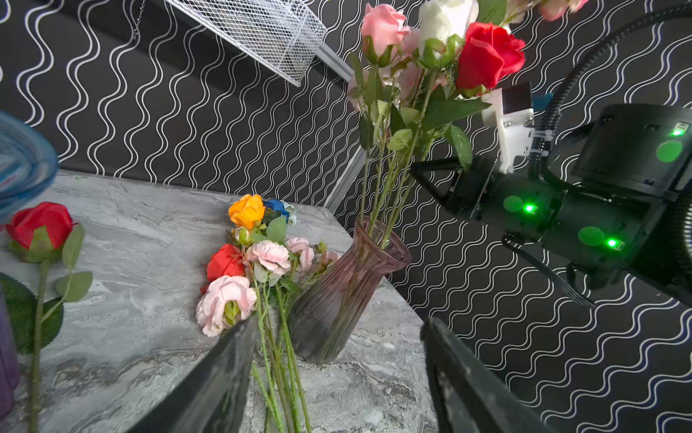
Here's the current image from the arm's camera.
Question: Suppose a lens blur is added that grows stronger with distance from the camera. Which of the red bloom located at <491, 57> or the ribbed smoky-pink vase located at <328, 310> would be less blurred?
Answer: The red bloom.

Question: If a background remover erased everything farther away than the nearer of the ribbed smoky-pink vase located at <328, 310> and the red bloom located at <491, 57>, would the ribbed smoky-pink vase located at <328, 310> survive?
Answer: No.

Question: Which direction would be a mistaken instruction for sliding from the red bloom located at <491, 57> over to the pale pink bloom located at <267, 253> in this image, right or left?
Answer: Right.

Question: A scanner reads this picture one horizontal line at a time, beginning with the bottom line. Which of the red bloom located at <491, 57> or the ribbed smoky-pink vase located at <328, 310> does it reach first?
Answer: The ribbed smoky-pink vase.

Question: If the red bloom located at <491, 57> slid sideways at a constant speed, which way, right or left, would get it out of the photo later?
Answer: Left.

